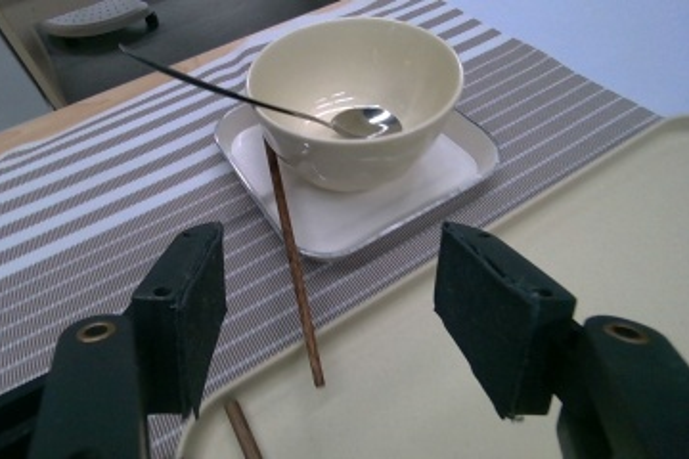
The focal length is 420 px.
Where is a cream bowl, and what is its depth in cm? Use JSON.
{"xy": [351, 62], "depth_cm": 27.9}
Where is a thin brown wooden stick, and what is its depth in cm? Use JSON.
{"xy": [293, 259], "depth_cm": 22.3}
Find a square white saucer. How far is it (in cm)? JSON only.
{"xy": [341, 220], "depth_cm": 25.5}
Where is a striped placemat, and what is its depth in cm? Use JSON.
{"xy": [85, 199], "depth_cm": 29.1}
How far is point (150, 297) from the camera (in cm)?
7.2
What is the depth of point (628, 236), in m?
0.229
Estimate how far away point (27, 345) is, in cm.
22.9
